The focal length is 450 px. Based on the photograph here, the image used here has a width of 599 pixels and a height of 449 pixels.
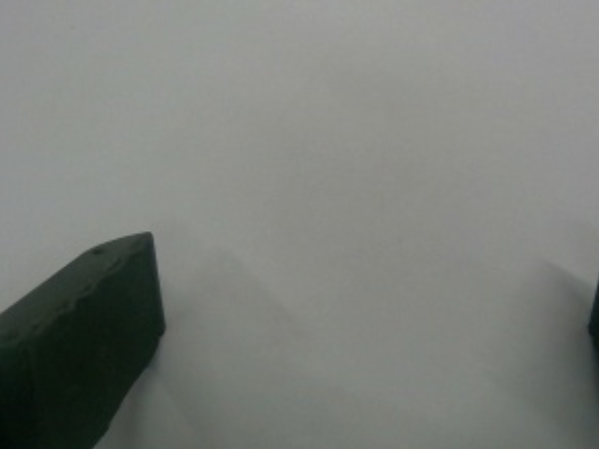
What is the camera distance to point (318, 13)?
0.452 feet

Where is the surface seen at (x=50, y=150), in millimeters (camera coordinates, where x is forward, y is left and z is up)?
(120, 64, 19)

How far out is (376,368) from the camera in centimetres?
9.2

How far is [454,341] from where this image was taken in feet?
0.304

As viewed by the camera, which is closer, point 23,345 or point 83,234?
point 23,345

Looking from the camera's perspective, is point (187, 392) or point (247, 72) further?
point (247, 72)

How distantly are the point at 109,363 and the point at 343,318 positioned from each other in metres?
0.047

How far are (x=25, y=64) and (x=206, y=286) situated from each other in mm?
91

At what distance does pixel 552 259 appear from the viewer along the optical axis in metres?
0.098

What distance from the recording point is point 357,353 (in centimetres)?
9.4

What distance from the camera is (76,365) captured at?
6.3 cm

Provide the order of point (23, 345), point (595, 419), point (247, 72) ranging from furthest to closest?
1. point (247, 72)
2. point (595, 419)
3. point (23, 345)

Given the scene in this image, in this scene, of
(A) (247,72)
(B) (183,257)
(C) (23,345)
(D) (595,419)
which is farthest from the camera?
(A) (247,72)

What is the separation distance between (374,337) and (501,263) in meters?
0.034

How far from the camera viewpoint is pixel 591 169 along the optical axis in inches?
4.23

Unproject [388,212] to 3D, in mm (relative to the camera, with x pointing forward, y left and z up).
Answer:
(105, -22, 3)

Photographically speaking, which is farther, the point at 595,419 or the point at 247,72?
the point at 247,72

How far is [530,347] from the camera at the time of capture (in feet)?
0.296

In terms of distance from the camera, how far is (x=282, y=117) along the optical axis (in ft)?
0.398

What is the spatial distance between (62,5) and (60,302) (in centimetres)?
12.6

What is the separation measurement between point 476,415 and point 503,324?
0.020m

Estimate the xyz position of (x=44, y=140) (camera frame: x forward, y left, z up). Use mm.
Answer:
(122, 67, 22)

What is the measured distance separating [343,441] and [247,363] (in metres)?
0.025
